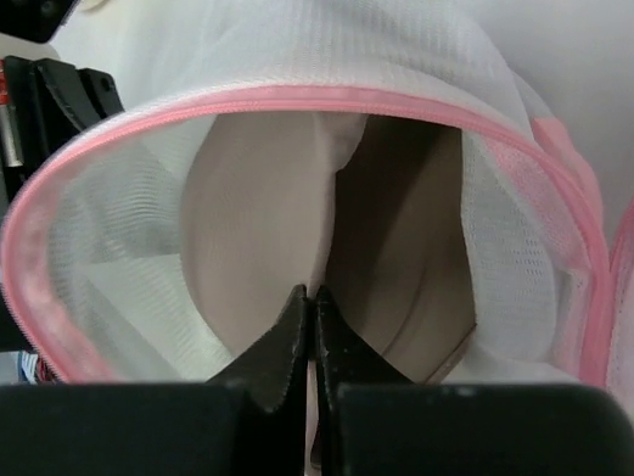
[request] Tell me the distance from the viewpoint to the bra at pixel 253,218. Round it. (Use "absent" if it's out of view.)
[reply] Depth: 6 inches.
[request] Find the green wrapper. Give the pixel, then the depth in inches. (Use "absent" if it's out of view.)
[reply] absent
